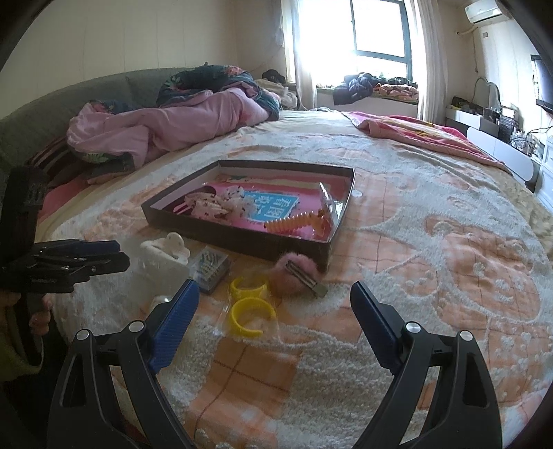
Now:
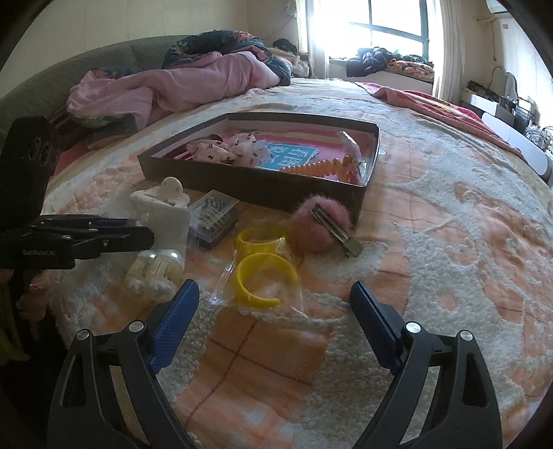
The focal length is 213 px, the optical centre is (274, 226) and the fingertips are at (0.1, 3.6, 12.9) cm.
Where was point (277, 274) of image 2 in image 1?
[261, 312]
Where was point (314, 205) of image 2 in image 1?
[287, 261]
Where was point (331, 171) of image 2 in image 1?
[307, 223]
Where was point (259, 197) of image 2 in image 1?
[247, 249]
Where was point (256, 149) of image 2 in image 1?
[244, 204]
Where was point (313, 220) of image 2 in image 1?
[286, 273]
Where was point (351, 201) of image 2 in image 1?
[319, 253]
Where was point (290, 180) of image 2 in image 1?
[270, 238]
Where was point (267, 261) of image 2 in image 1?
[253, 303]
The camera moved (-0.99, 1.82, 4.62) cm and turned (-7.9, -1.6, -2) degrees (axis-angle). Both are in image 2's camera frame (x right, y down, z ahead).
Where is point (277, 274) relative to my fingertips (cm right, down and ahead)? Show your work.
Match in image 1: (261, 312)
Lens distortion: too large to triangulate
Depth ≈ 12.7 cm
Right of the camera = (x − centre x) × depth ÷ focal length = (277 − 274) × 12.7 ÷ 213 = 0.2 cm
Down from the camera = (y − centre y) × depth ÷ focal length = (274 − 226) × 12.7 ÷ 213 = 2.9 cm
Offset = (right, down, depth) − fingertips = (0.2, 2.9, 12.7) − (0.1, 3.6, 12.9) = (0.1, -0.7, -0.2) cm
Would closing now pinch that exact spot? yes
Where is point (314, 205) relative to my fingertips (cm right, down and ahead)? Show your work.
Match in image 1: (287, 261)
Lens distortion: small
With the camera's turn undone = (287, 261) rotated by (7.9, 1.6, 2) degrees = (292, 232)
Disparity in y = 232 − 205 = 27 px
Pixels from centre = 232 − 226 = 6 px
Depth = (focal length × move down − pixels from centre × move ahead) ÷ disparity = (213 × 1.82 − 6 × 4.62) ÷ 27 = (387.66 − 27.72) ÷ 27 = 359.94 ÷ 27 = 13.3 cm
Right of the camera = (x − centre x) × depth ÷ focal length = (314 − 274) × 13.3 ÷ 213 = 2.5 cm
Down from the camera = (y − centre y) × depth ÷ focal length = (205 − 226) × 13.3 ÷ 213 = -1.3 cm
Offset = (right, down, depth) − fingertips = (2.5, -1.3, 13.3) − (0.1, 3.6, 12.9) = (2.4, -4.9, 0.4) cm
Would closing now pinch that exact spot? no
